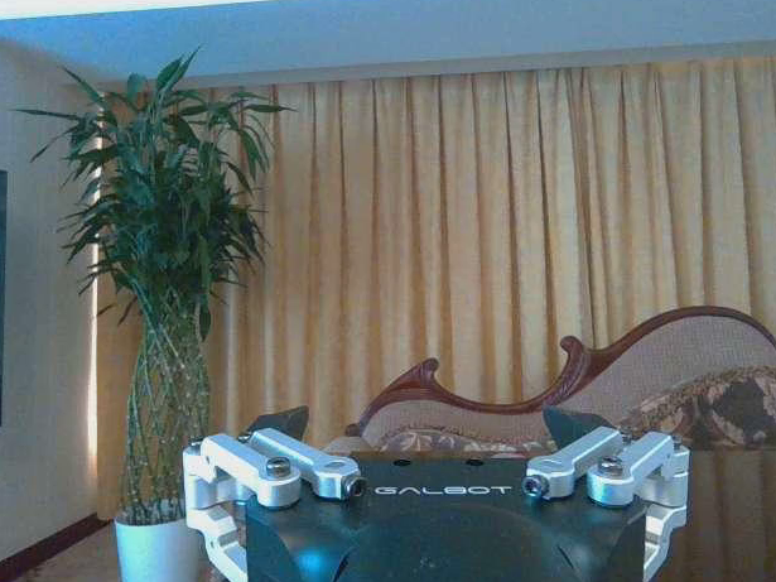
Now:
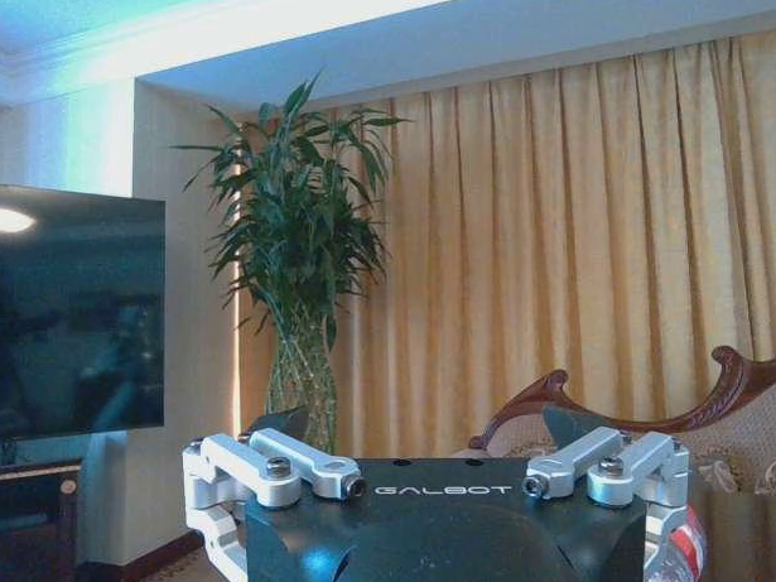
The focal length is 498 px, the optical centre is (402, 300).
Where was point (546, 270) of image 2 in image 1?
[422, 266]
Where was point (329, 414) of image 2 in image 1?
[201, 407]
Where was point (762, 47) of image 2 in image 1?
[606, 79]
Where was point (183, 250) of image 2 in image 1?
[30, 229]
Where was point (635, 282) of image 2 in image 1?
[500, 279]
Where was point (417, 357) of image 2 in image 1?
[295, 349]
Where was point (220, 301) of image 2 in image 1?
[76, 286]
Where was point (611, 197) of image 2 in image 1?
[481, 200]
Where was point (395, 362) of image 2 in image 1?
[272, 354]
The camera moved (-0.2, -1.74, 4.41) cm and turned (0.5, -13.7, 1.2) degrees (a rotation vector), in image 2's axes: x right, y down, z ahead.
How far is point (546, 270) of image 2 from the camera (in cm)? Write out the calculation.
Same point in image 1: (422, 266)
Lens distortion: small
Without the rotation = (422, 266) rotated by (-0.5, 13.7, -1.2) degrees = (544, 267)
Parallax in y = 267 - 270 = -3 px, too small to triangulate
Depth by eye ≈ 240.4 cm
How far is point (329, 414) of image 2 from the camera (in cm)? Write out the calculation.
Same point in image 1: (201, 407)
Lens distortion: small
Without the rotation = (201, 407) rotated by (-0.5, 13.7, -1.2) degrees = (331, 407)
Parallax in y = 407 - 414 = -7 px, too small to triangulate
Depth by eye ≈ 209.0 cm
